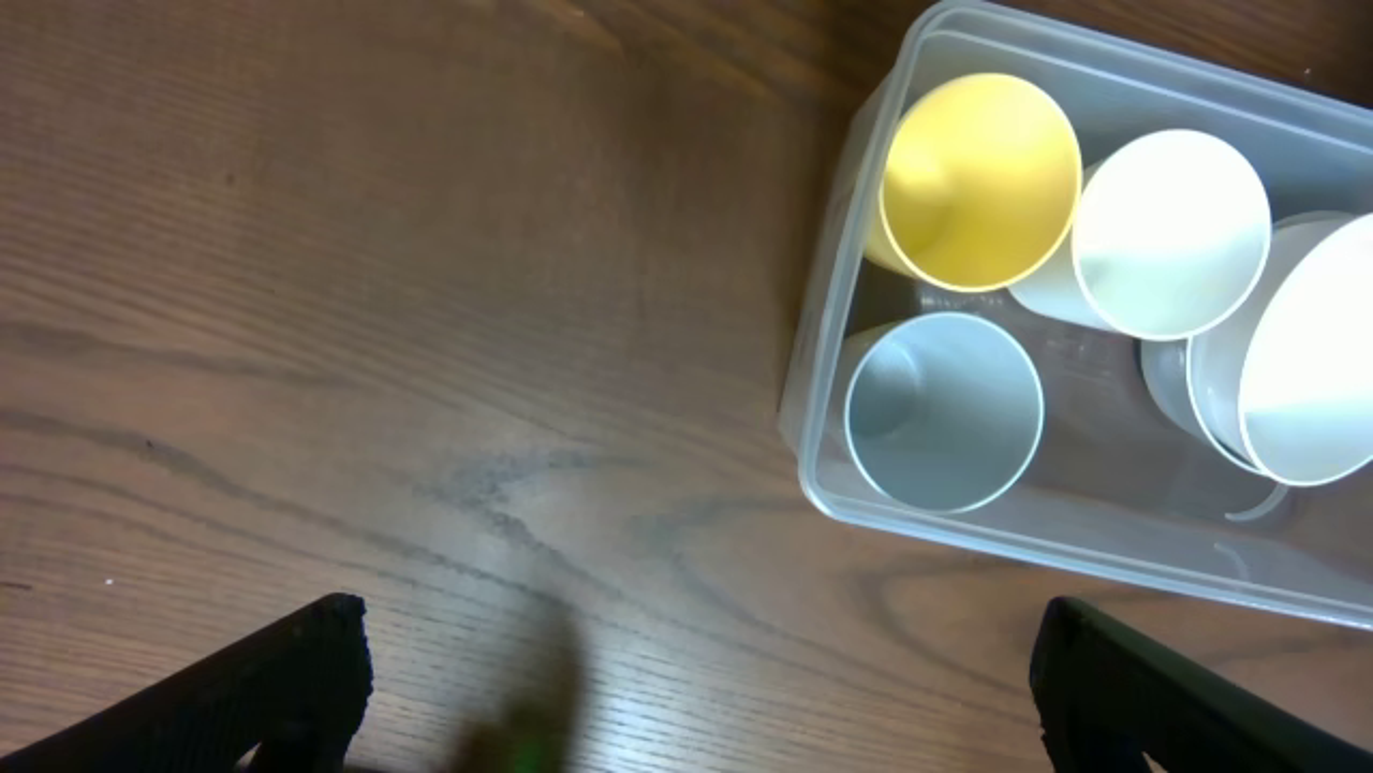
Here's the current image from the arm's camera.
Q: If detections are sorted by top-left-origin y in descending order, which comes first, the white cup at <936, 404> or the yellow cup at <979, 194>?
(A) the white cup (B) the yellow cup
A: (A) the white cup
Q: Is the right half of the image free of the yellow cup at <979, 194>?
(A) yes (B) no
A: (B) no
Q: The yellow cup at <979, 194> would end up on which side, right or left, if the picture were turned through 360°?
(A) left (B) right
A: (B) right
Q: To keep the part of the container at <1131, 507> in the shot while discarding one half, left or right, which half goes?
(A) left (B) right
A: (A) left
